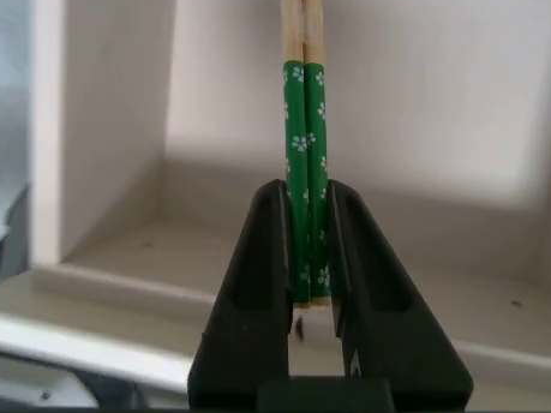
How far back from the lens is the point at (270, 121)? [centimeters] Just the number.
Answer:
31.4
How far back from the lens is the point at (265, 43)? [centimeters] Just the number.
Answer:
30.9
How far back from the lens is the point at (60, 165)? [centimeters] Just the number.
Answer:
24.5
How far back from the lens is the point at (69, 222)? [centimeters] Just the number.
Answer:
25.6
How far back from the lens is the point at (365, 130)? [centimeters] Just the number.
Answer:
31.7
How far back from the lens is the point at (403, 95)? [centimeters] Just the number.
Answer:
31.0
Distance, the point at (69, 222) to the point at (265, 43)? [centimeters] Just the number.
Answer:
19.7
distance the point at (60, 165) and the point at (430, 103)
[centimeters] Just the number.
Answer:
27.2
